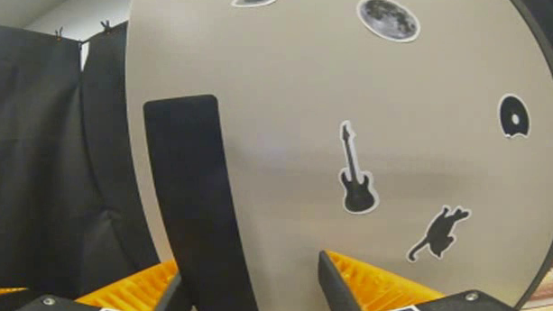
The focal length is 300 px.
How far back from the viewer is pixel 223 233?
0.118m

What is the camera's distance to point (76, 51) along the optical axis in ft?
2.378

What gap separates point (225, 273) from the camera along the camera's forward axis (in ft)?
0.398

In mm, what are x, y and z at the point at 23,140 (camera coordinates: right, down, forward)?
(-840, -50, 687)

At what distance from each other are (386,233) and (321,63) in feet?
0.373

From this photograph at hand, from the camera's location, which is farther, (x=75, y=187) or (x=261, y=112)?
(x=75, y=187)

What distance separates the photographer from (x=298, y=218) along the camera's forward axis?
0.500ft

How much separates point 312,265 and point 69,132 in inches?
34.42

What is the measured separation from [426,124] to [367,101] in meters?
0.038

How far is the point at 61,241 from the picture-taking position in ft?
2.325

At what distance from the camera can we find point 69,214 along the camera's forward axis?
70.7cm

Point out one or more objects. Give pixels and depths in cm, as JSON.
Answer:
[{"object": "door handle", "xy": [198, 207], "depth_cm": 11.6}]

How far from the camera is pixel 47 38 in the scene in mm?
702

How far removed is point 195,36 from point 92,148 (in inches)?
29.93

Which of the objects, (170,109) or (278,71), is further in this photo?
(278,71)

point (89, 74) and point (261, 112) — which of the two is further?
point (89, 74)

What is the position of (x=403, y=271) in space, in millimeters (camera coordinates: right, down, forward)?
(78, 80, 150)

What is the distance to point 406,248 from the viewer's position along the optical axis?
0.150 meters
